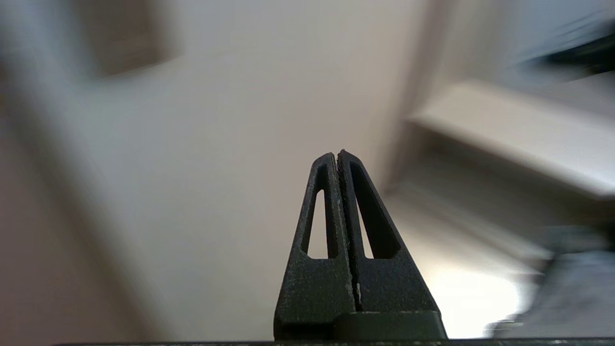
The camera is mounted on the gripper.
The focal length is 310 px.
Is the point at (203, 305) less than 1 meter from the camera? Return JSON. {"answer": true}
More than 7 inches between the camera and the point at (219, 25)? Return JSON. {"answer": true}
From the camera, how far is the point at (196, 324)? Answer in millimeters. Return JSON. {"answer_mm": 572}
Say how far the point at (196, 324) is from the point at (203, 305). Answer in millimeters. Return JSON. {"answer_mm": 43}
